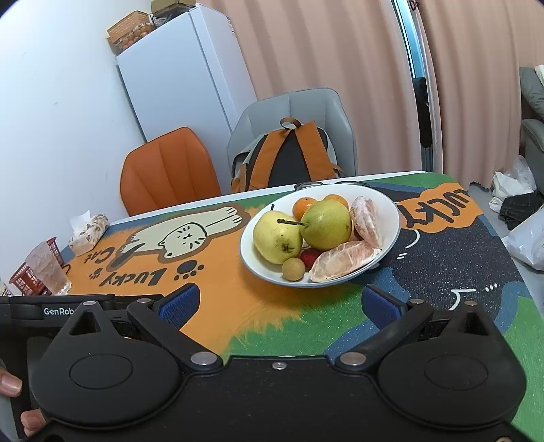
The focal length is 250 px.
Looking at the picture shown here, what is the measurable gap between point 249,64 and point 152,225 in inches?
47.67

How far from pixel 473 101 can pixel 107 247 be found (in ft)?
6.32

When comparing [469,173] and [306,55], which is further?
[469,173]

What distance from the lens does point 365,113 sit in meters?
1.34

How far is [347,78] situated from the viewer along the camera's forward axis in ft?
4.09

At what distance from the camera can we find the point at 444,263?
9.67 inches

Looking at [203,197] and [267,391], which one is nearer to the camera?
[267,391]

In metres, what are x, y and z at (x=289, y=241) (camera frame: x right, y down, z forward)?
(0.011, 0.020, 0.286)

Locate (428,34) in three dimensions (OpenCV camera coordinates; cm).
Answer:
(84.3, -107.2, 92.9)

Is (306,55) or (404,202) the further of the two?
(306,55)

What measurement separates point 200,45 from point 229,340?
1145 mm

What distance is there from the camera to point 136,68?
36.90 inches

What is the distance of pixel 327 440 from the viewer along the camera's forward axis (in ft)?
0.11

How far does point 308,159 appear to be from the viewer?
0.71 metres

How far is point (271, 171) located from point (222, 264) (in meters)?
0.44

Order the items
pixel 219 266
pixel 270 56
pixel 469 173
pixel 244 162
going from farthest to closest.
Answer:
pixel 469 173, pixel 270 56, pixel 244 162, pixel 219 266

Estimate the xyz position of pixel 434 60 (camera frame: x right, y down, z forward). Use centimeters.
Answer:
(88.7, -94.1, 101.5)

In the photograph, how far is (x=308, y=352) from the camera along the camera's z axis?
216mm

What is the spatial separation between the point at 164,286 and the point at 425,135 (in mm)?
1671

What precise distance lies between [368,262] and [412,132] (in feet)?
4.72

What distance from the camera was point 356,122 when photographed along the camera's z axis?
4.537 feet

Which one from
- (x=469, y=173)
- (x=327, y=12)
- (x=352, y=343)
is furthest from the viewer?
(x=469, y=173)

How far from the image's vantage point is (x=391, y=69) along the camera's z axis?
45.18 inches
